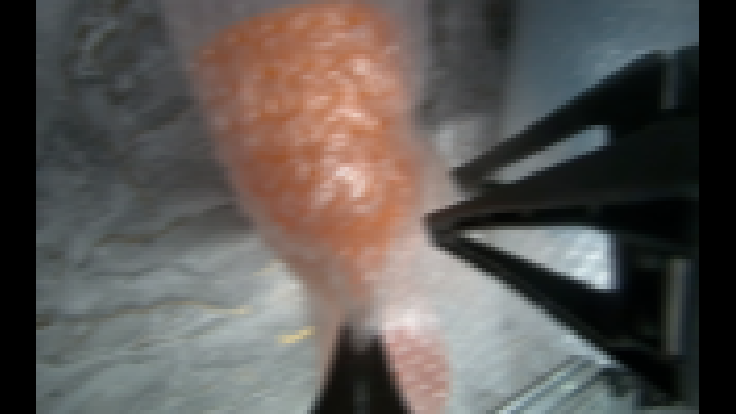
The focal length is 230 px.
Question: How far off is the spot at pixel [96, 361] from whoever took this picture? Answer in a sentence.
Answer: It's about 0.134m away.

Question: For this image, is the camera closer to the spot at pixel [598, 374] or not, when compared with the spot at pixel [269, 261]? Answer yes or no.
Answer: no

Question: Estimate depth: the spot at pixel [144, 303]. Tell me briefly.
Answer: Roughly 0.137m.

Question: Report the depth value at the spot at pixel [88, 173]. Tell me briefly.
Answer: 0.121m.

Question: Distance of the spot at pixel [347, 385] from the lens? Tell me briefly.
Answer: 0.061m, roughly.

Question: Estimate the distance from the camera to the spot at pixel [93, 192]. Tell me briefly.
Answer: Estimated at 0.123m.

